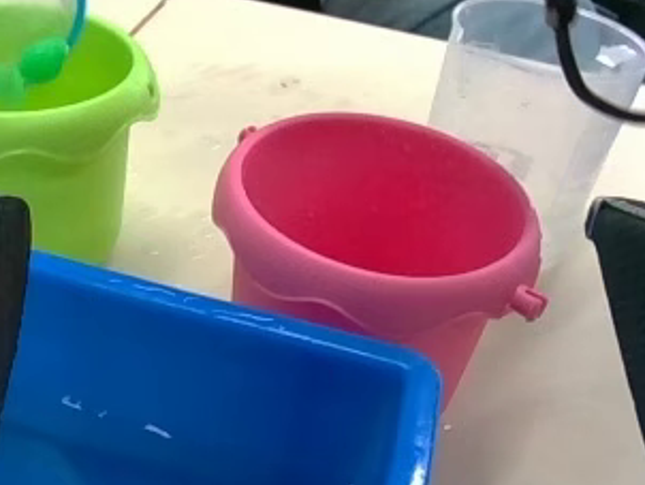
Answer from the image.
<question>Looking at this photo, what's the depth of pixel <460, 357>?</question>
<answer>301 millimeters</answer>
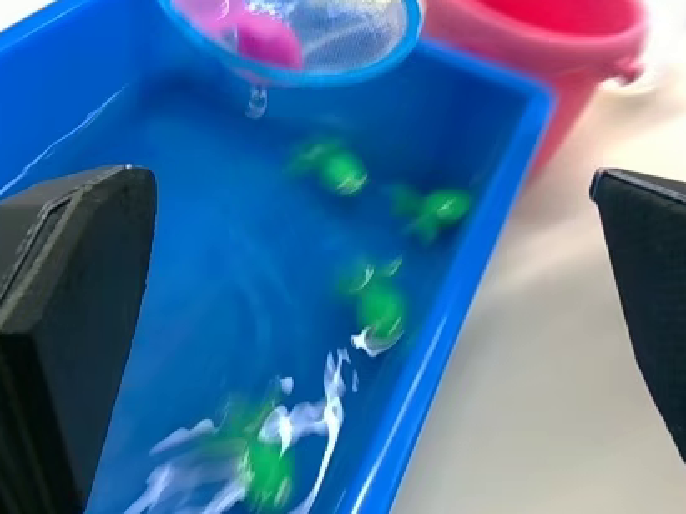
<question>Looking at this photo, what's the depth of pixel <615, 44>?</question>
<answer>264 millimeters</answer>
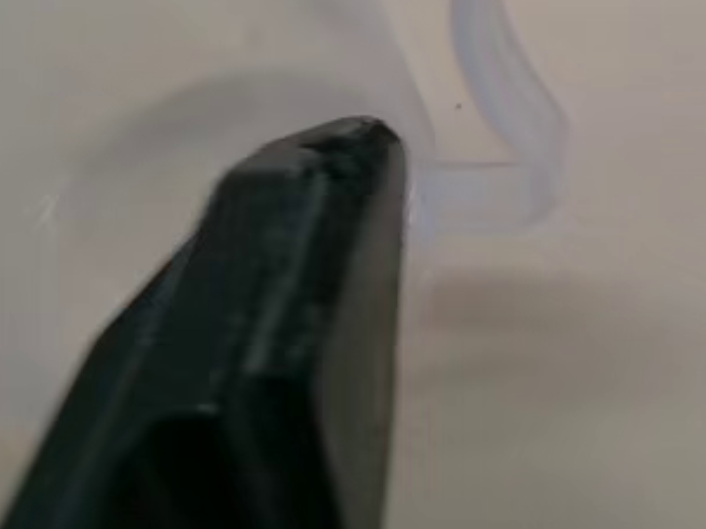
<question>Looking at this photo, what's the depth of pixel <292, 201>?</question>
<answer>71 millimeters</answer>
